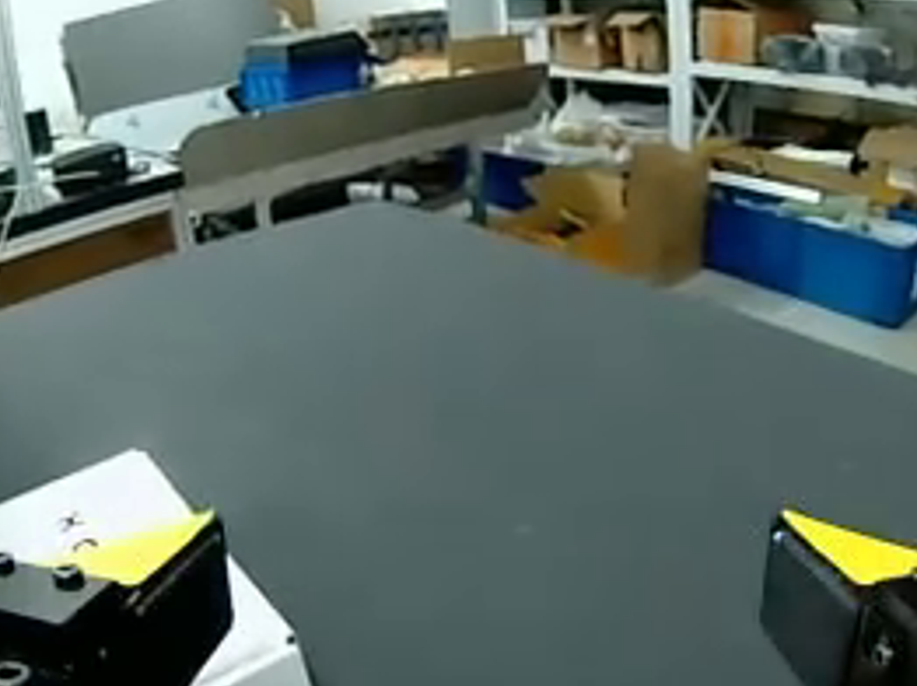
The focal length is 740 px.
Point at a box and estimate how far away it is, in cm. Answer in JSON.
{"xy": [631, 222], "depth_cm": 238.3}
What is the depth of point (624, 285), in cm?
69.3
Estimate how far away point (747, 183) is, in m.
2.55
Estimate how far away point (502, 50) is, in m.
2.57
